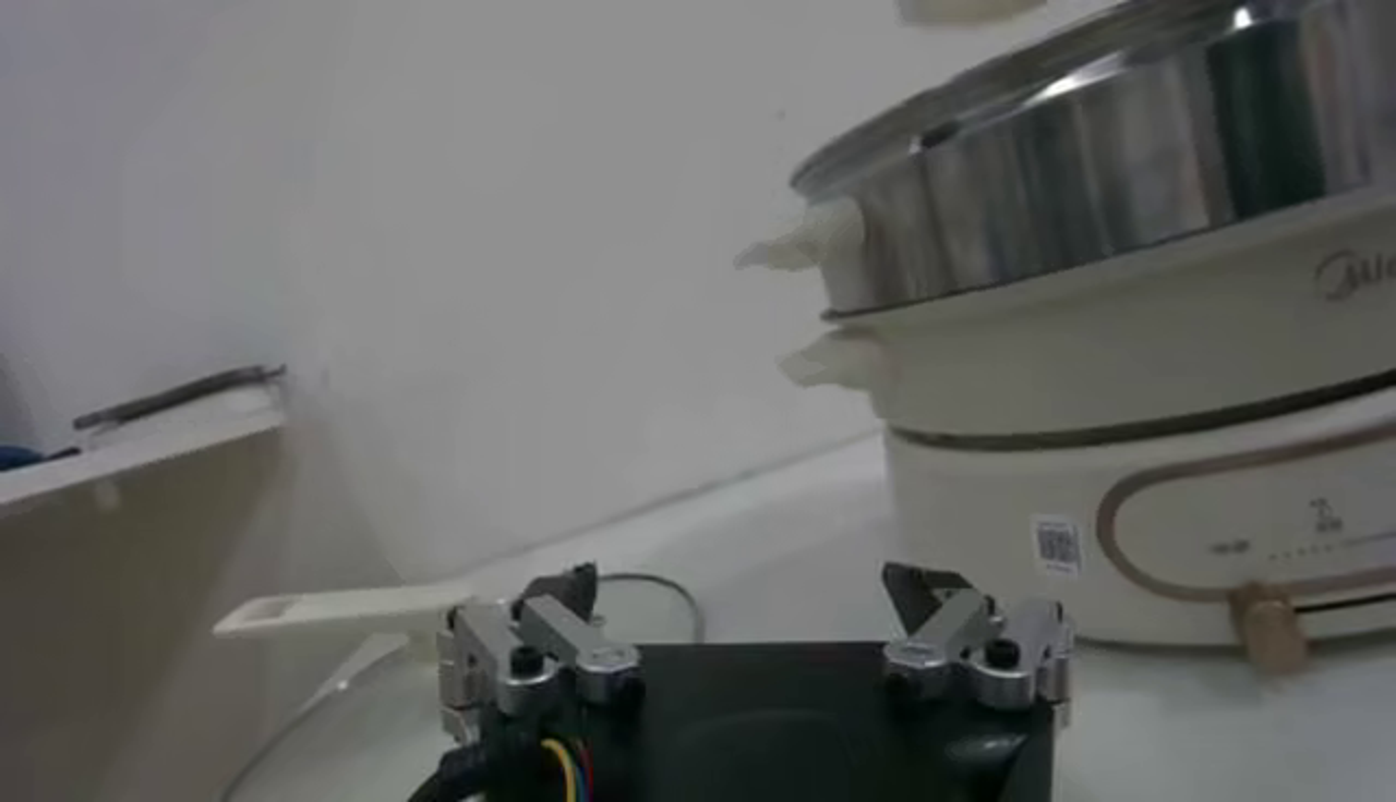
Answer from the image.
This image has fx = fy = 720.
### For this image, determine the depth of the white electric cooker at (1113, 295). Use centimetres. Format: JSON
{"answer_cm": 23.2}

